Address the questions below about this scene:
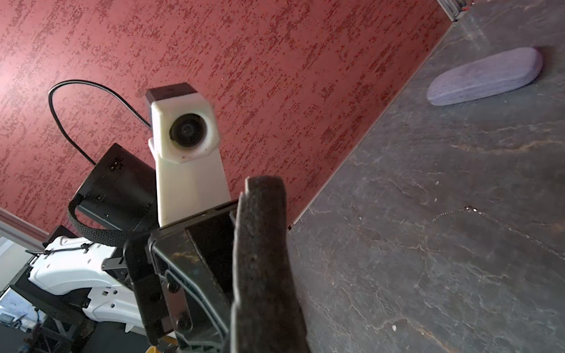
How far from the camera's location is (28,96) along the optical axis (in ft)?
1.775

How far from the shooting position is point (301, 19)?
0.637 m

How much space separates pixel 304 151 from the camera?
0.750 meters

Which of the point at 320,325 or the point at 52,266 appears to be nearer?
the point at 52,266

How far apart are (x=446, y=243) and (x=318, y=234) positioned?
0.260 metres

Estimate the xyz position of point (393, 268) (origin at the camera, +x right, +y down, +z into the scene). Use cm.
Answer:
(16.3, 12.5, 45.4)

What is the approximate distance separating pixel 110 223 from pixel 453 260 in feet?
1.310

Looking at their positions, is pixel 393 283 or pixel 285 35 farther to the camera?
pixel 285 35

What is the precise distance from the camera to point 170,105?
0.150 metres

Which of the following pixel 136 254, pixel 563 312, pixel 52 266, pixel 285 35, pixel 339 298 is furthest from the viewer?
pixel 285 35

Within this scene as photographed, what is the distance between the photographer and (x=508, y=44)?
20.11 inches

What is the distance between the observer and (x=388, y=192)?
1.770 ft

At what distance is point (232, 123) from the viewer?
2.218ft

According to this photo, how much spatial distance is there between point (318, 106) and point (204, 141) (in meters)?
0.587

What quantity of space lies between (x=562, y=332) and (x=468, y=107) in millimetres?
327

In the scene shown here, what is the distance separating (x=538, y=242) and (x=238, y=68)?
561 mm

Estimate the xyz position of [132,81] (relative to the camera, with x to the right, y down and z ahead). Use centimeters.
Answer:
(-32.1, -19.0, 58.8)

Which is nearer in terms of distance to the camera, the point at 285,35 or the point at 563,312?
the point at 563,312

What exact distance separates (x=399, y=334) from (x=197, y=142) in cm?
36.9

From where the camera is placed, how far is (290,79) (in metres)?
0.677

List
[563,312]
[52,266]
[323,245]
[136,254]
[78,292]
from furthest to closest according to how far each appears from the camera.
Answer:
[323,245] > [78,292] > [52,266] > [563,312] > [136,254]

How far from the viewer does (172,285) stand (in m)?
0.162

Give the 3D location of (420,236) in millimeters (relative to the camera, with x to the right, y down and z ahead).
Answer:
(200, 80, 448)
